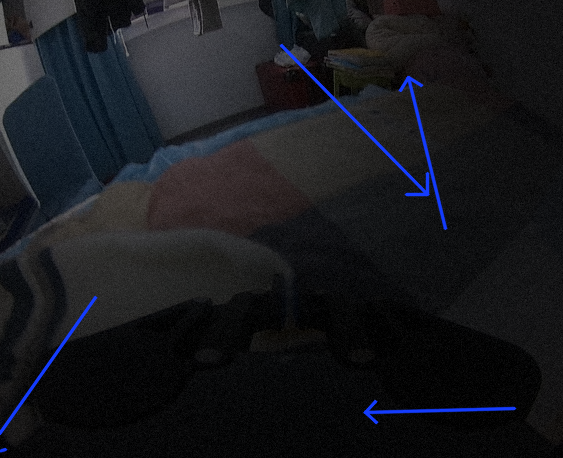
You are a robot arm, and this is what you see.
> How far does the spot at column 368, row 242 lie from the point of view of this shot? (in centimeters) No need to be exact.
22
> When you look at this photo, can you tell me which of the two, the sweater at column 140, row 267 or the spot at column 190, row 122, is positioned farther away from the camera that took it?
spot at column 190, row 122
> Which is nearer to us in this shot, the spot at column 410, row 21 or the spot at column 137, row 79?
spot at column 410, row 21
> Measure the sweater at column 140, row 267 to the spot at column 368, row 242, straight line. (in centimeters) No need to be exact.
21
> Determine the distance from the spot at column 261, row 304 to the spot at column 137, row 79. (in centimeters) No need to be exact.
201
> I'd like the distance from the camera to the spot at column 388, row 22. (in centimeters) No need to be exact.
110
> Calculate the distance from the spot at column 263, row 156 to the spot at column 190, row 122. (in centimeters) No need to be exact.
180
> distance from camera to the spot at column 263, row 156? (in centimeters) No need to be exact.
35
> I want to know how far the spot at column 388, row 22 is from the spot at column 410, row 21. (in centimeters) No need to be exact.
14
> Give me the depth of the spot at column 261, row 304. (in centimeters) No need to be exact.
9
